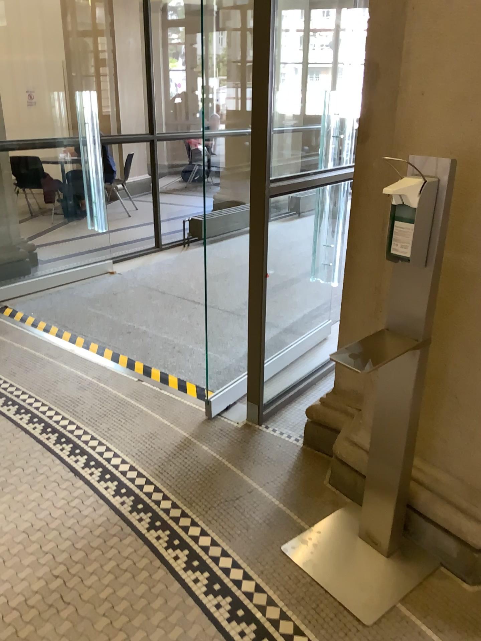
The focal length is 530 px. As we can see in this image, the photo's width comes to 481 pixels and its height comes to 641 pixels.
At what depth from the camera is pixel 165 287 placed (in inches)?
176

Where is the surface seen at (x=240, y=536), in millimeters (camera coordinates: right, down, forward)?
(-4, 801, 1968)

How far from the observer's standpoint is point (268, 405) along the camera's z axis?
279cm

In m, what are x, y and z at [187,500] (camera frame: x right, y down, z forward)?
(-0.22, 0.73, 2.14)

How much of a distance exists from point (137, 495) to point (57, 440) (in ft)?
1.89

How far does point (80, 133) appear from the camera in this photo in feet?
14.6

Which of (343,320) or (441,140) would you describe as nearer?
(441,140)

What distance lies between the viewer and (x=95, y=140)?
4.49 metres

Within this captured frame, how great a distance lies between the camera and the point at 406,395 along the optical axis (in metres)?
1.66

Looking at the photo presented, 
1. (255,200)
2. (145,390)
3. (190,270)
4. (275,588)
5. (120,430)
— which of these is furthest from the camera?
(190,270)

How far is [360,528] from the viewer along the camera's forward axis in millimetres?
1973

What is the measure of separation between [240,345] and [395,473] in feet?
5.82

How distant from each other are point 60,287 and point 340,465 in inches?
120

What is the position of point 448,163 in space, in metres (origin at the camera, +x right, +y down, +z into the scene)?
(0.56, -0.42, 1.43)

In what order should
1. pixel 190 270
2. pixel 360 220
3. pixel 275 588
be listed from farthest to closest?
1. pixel 190 270
2. pixel 360 220
3. pixel 275 588

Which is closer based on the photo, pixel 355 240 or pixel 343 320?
pixel 355 240

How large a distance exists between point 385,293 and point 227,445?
107cm

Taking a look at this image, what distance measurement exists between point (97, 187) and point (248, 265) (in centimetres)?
270

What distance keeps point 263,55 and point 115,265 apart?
315 cm

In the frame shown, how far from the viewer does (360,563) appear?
1.84 m

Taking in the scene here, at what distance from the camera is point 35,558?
1860mm

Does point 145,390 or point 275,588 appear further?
point 145,390

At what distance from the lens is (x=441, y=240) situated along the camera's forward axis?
152 cm
